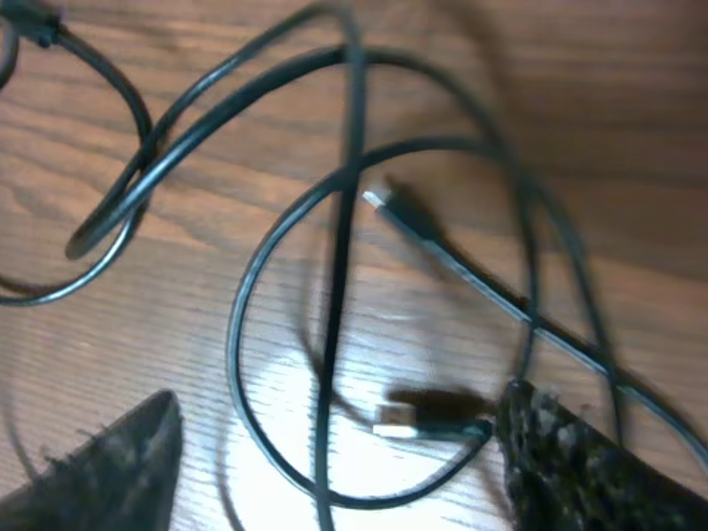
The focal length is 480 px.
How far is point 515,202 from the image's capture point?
0.17 m

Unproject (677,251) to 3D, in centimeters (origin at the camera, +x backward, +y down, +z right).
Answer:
(-15.9, -0.5, 10.4)

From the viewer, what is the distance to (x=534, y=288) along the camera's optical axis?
0.17 metres

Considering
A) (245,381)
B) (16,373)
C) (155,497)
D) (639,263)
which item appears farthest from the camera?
(16,373)

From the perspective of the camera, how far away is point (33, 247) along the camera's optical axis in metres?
0.21

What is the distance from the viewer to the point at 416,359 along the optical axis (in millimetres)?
178

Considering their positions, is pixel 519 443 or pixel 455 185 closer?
pixel 519 443

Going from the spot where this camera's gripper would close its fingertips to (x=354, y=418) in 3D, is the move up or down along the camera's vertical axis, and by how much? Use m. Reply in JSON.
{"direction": "down", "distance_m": 0.024}

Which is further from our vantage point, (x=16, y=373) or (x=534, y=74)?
(x=16, y=373)

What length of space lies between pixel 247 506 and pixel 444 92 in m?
0.18

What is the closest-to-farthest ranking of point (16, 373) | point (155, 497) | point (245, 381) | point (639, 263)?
point (155, 497) < point (639, 263) < point (245, 381) < point (16, 373)

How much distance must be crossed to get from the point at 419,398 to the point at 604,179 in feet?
0.32

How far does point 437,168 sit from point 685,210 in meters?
0.08

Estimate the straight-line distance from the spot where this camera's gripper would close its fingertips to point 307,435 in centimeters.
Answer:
9.9

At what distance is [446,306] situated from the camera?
0.17 m

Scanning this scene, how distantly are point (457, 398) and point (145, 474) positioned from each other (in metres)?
0.12

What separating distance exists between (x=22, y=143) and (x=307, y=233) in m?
0.14

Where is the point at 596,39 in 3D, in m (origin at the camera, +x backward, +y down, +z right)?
(-0.161, -0.075, 0.080)

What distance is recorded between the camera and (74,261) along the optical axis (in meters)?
0.21

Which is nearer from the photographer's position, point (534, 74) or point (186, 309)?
point (534, 74)

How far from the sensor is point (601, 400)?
16.5cm

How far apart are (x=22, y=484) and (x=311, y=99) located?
0.22 metres

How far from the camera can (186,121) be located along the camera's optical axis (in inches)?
7.60

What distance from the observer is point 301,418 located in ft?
0.62

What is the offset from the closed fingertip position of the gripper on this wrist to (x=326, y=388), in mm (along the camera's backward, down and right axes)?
(-90, 13, -5)

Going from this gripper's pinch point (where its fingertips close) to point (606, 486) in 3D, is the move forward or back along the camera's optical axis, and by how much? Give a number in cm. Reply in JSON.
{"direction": "back", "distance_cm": 3.3}

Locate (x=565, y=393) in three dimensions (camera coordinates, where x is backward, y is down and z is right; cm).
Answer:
(-16.8, 4.4, 7.2)
